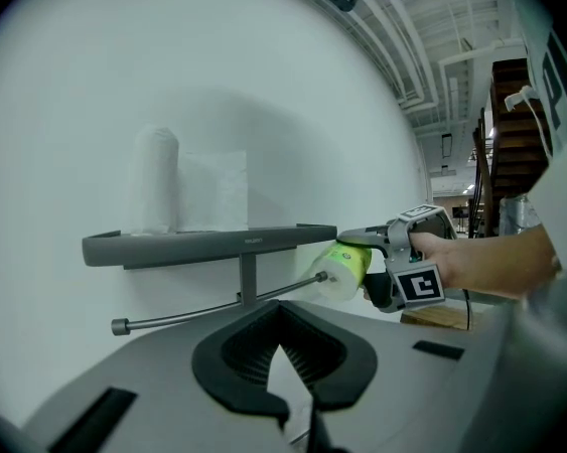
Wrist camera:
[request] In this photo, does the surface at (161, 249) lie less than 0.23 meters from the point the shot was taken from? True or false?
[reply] True.
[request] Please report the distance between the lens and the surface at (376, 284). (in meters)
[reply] 0.232 meters.
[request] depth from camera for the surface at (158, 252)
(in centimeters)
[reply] 9.2 centimeters.
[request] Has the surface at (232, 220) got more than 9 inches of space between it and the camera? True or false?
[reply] False.
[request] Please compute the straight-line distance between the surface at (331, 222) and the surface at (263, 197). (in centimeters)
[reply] 18.7 centimeters.
